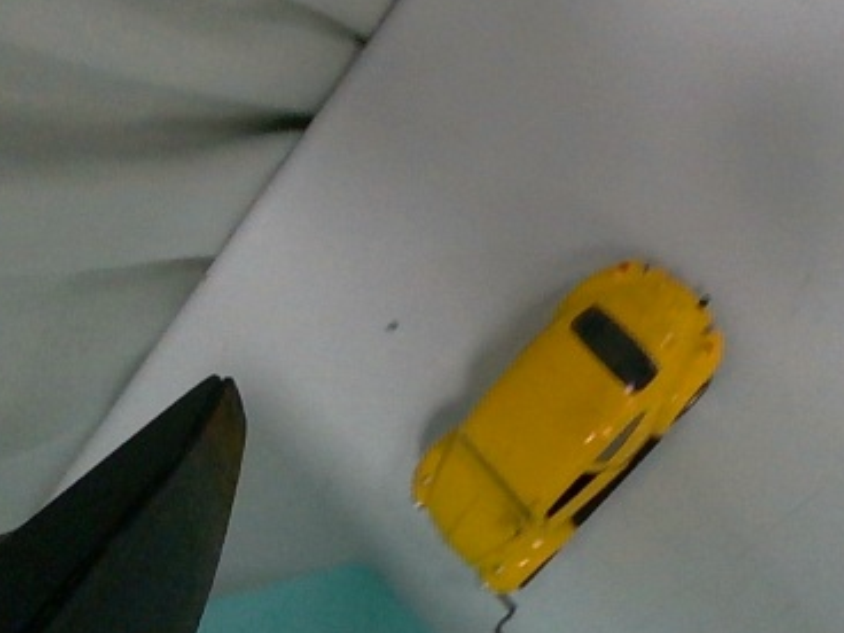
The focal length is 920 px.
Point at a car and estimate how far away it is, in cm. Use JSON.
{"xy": [631, 349], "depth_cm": 24.3}
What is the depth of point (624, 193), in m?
0.28
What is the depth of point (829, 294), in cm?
25.7
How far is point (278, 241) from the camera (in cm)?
33.6
